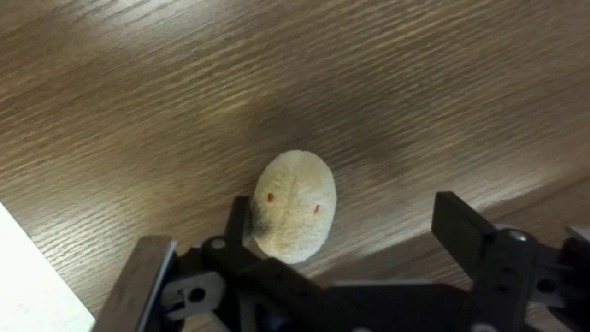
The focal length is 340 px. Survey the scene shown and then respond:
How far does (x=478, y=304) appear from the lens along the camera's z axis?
77 millimetres

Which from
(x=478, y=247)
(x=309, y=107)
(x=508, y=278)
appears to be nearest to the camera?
(x=508, y=278)

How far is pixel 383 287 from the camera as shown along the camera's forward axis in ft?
0.30

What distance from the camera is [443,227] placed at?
0.486 feet

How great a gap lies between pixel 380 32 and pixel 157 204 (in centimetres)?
13.9

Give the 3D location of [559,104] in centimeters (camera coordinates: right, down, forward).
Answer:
(13.0, -3.0, 16.5)

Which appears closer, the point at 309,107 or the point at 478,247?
the point at 478,247

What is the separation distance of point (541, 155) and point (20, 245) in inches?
10.93

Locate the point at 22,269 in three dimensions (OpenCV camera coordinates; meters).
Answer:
(-0.149, 0.057, 0.186)

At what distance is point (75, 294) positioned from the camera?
0.19m

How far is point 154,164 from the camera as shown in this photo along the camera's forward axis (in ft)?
0.56

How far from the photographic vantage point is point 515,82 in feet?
0.53

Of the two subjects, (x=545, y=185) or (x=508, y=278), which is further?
(x=545, y=185)

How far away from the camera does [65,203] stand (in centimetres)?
17.5

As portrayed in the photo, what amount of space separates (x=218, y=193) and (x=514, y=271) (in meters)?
0.13

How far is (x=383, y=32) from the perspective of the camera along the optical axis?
153mm

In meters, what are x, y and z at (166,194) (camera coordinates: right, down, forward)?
(-0.066, 0.015, 0.175)

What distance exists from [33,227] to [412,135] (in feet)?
0.66

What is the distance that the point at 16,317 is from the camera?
19.6cm

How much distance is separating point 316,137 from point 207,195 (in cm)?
6.4

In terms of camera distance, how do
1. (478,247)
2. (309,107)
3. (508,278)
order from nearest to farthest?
(508,278) → (478,247) → (309,107)

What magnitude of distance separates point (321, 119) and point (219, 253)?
85mm

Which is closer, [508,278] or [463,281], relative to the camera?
[508,278]
